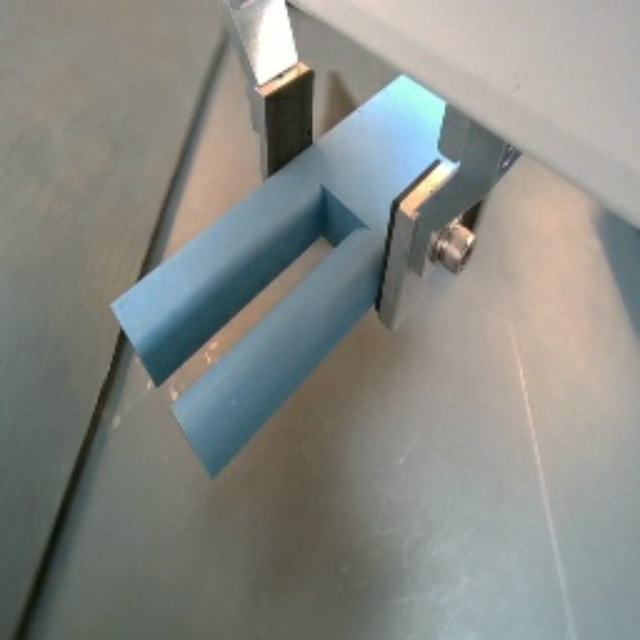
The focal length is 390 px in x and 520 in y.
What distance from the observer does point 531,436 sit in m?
0.222

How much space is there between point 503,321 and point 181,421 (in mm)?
221

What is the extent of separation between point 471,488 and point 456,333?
0.076 meters

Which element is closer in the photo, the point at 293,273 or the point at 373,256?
the point at 373,256

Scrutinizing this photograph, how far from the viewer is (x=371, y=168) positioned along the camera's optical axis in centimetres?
15.4

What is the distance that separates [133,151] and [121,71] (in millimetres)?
56

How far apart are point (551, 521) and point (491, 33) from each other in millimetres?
203

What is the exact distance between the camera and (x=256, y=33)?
0.429 ft

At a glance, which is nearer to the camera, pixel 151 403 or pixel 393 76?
pixel 151 403

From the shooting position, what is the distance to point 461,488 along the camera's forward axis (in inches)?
8.21

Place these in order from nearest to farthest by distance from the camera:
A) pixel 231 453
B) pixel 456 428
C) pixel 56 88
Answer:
pixel 231 453 < pixel 456 428 < pixel 56 88

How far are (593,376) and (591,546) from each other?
0.081 m

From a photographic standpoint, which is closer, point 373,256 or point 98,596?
point 373,256

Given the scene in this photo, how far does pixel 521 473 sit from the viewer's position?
0.212m

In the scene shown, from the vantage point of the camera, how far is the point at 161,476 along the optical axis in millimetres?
211

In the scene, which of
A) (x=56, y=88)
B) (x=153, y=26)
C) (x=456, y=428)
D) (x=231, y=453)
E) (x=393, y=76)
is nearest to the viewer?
(x=231, y=453)

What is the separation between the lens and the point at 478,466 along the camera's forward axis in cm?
21.4

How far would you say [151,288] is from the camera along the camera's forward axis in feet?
0.409

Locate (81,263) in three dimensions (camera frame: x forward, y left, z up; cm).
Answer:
(23.6, 14.0, 2.7)

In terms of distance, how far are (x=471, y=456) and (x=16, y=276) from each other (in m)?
0.259

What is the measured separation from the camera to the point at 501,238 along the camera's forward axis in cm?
29.1

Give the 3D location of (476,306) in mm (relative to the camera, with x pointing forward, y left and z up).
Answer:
(263, -110, 8)

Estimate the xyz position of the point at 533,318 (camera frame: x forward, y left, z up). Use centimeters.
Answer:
(25.8, -14.7, 0.2)
